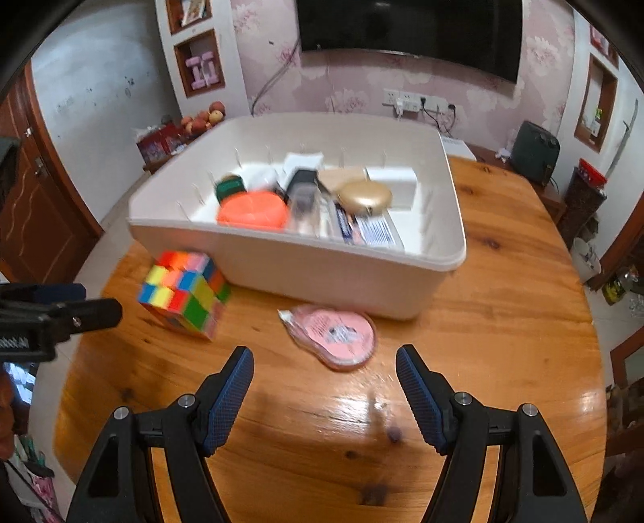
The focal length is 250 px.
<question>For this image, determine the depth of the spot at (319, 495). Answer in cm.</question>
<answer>approximately 12.6 cm</answer>
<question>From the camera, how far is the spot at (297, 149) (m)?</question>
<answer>approximately 0.328 m</answer>
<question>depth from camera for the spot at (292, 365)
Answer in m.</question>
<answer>approximately 0.184 m</answer>
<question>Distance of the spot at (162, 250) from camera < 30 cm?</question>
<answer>yes</answer>
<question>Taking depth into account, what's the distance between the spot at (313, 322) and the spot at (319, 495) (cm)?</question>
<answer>approximately 13.2 cm</answer>
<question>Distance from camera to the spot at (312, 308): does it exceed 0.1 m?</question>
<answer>yes</answer>
